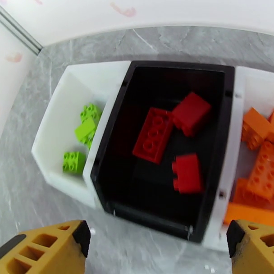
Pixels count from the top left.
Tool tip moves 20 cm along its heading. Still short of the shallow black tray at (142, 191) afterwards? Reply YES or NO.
NO
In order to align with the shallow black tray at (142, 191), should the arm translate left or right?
Pretty sure it's left.
